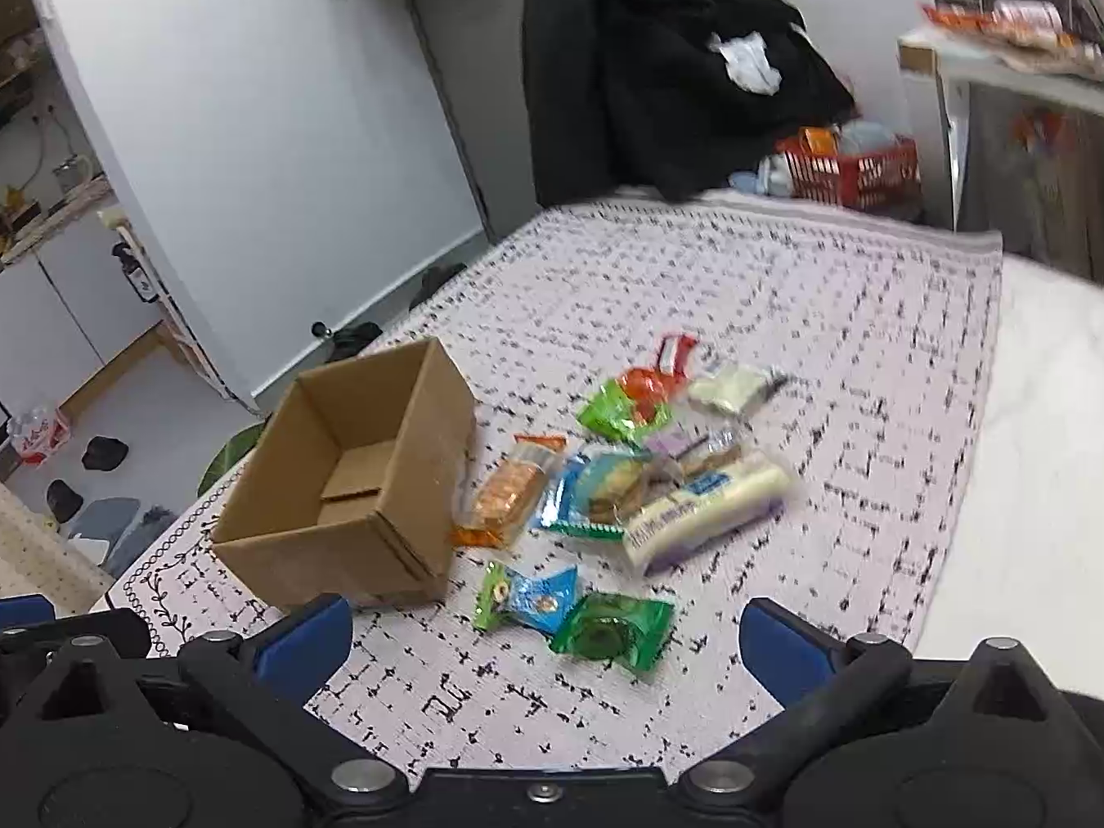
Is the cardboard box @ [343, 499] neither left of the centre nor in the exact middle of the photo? no
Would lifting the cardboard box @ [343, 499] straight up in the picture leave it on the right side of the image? no
